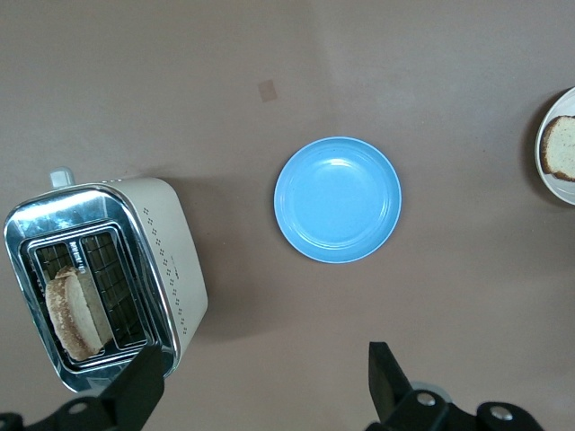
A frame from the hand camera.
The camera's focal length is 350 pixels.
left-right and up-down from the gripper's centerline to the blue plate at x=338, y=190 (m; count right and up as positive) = 0.086, 0.073
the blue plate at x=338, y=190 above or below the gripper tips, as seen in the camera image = above
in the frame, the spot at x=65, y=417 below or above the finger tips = below
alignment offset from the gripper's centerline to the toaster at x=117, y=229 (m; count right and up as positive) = -0.182, 0.031
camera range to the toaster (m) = 0.384
